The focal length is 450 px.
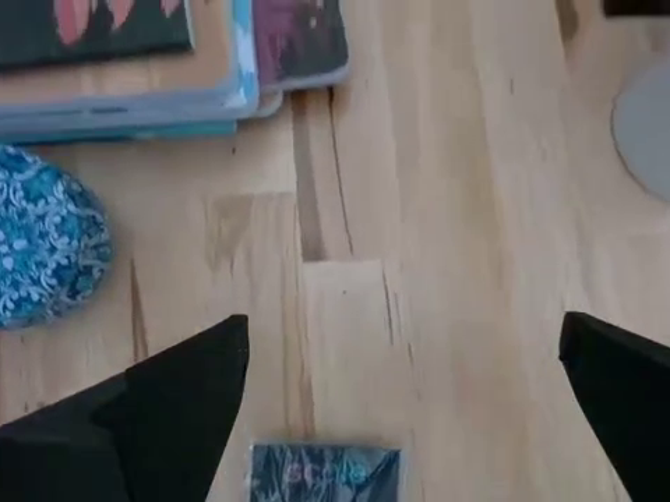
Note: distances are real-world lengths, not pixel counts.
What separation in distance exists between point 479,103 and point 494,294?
0.089 m

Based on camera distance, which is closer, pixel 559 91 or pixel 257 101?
pixel 257 101

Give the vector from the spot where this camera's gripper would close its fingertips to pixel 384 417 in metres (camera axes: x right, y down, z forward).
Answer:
(0.003, 0.050, 0.077)

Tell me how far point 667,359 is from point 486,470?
0.130 meters

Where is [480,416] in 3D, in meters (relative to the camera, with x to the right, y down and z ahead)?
(0.062, 0.070, 0.186)

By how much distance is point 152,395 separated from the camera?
0.068 m

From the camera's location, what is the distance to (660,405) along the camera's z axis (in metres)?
0.072

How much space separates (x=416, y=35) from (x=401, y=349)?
5.70 inches

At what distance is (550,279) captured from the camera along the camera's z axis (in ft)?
0.640

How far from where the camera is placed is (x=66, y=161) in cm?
19.7

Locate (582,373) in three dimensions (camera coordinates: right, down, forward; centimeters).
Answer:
(5.4, 2.7, 9.4)

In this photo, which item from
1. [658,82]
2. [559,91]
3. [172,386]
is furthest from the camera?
[559,91]

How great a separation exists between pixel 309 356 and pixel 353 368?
1.9 centimetres

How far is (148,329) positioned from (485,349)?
0.461 ft

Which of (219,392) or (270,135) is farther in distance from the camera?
(270,135)

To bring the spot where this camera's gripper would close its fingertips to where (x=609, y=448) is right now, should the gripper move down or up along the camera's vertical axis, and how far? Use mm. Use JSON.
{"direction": "down", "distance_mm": 20}

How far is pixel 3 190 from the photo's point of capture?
153mm

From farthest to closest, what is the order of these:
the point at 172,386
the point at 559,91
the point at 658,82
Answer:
the point at 559,91
the point at 658,82
the point at 172,386

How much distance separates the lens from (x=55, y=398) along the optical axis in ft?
0.600

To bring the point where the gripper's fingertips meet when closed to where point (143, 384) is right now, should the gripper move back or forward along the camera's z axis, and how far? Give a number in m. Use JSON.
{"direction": "back", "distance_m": 0.037}

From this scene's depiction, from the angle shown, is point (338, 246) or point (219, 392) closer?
point (219, 392)

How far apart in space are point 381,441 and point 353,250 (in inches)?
3.15

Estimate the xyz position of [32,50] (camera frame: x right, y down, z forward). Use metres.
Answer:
(-0.099, -0.066, 0.154)

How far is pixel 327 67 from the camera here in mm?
184

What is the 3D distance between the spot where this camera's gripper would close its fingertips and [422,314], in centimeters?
8.6

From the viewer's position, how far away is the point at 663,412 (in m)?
0.071

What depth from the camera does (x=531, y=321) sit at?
0.631 feet
